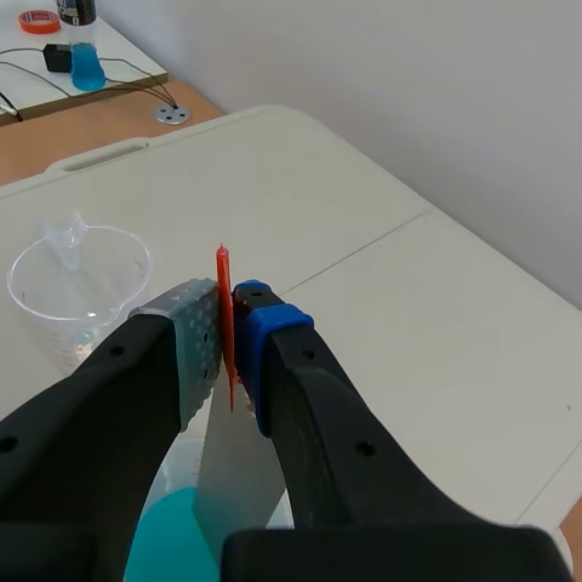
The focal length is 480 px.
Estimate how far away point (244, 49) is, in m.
0.874
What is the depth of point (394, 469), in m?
0.062
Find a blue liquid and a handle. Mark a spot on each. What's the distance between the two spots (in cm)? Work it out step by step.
Blue liquid: at (86, 67), depth ~ 98.2 cm
Handle: at (115, 150), depth ~ 55.9 cm
Offset across the image ~ 36.2 cm
Depth offset = 98.2 - 55.9 = 42.3 cm
Total distance = sqrt(offset across the image**2 + depth offset**2) = sqrt(36.2**2 + 42.3**2) = 55.7 cm
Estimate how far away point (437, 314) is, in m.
0.454
